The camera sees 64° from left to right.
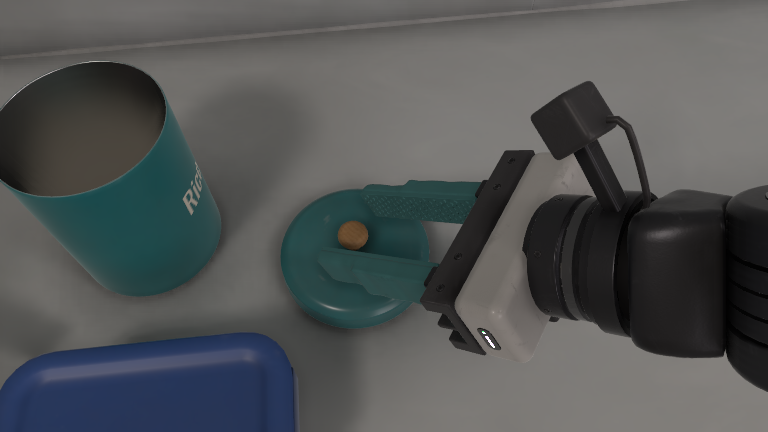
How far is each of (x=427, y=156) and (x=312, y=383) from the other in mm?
210

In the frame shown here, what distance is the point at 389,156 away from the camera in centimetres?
51.9

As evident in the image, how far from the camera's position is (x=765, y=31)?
58.8 centimetres

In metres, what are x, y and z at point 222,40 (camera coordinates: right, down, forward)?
(-0.156, -0.170, 0.597)

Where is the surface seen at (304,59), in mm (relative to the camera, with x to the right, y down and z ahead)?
(-75, -148, 581)

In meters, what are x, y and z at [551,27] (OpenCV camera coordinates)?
(0.162, -0.183, 0.597)

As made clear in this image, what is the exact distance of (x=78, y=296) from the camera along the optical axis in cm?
45.7

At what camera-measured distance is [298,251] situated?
1.468 ft

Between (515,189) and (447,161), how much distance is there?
0.593 ft

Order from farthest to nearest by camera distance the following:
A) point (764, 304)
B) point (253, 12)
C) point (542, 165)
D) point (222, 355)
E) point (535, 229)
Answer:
1. point (253, 12)
2. point (222, 355)
3. point (542, 165)
4. point (535, 229)
5. point (764, 304)

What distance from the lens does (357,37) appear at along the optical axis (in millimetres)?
595

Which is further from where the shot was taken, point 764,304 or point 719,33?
point 719,33

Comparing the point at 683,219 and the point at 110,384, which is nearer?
the point at 683,219

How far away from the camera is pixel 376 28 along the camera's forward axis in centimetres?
60.1

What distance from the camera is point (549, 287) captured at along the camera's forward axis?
29.3 centimetres

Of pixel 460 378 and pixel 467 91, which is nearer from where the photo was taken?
pixel 460 378

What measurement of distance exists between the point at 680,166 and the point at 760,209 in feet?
0.98

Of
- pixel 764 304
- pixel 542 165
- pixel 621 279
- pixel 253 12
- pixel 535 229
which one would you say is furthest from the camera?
pixel 253 12

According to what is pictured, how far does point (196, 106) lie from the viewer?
1.815ft

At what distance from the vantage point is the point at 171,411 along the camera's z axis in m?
0.35

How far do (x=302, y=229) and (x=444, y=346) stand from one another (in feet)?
0.44

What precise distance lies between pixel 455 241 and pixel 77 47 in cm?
45.5

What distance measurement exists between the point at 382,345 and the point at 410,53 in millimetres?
288
